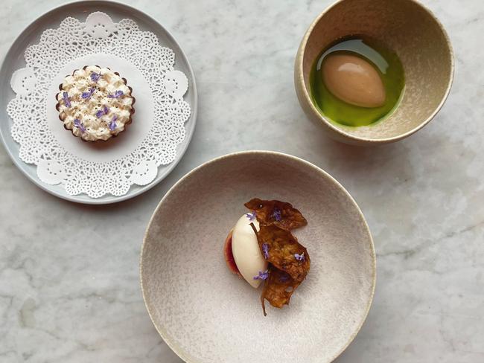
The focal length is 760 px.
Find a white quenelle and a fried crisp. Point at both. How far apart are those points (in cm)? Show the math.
White quenelle: pixel (248, 250), depth ≈ 67.0 cm
Fried crisp: pixel (277, 213), depth ≈ 68.8 cm
Gap across the image ≈ 4.1 cm
Depth gap = 68.8 - 67.0 = 1.8 cm
Straight-line distance = √(gap across the image² + depth gap²) = √(4.1² + 1.8²) = 4.5 cm
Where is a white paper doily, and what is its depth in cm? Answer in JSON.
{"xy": [121, 149], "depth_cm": 69.0}
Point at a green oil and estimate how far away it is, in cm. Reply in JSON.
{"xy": [380, 65], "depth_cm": 70.0}
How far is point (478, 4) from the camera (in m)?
0.710
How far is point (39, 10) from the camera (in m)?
0.700
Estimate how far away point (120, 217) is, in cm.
70.1
